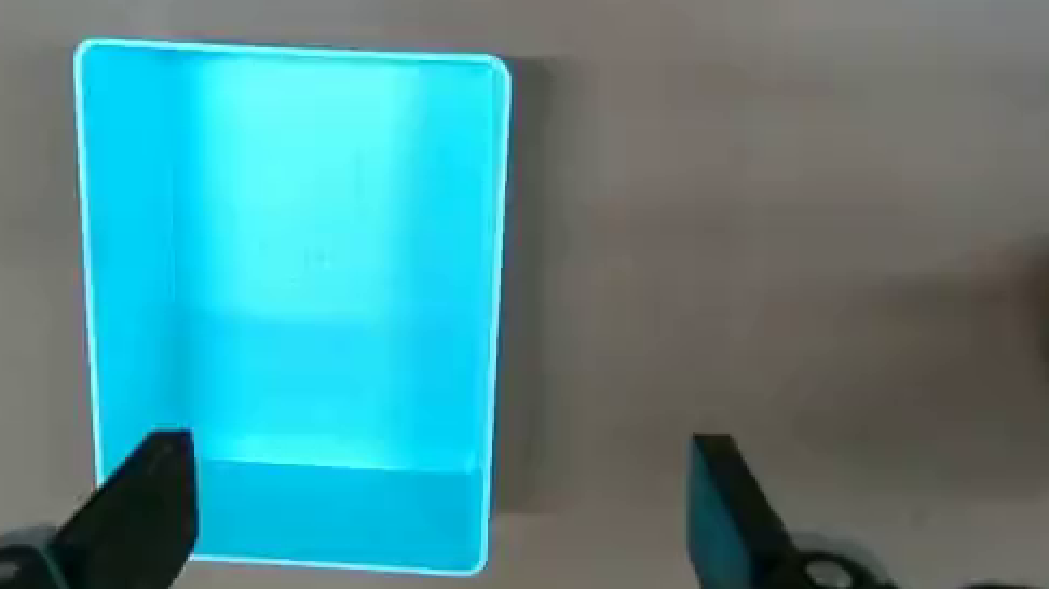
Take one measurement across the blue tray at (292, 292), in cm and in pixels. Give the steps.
Physical size ~ 33.7 cm
Opposite edges: (272, 563), (294, 48)
Size in the image = sqrt((294 - 272)**2 + (563 - 48)**2) = 515 px
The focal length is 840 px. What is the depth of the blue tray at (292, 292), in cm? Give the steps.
Depth = focal length * physical size / size in the image = 840 * 33.7 / 515 = 55.0 cm
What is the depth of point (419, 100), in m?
0.56
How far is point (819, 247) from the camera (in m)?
0.57
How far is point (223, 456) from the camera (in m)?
0.61
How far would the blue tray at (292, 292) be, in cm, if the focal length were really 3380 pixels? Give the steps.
Depth = focal length * physical size / size in the image = 3380 * 33.7 / 515 = 221.2 cm
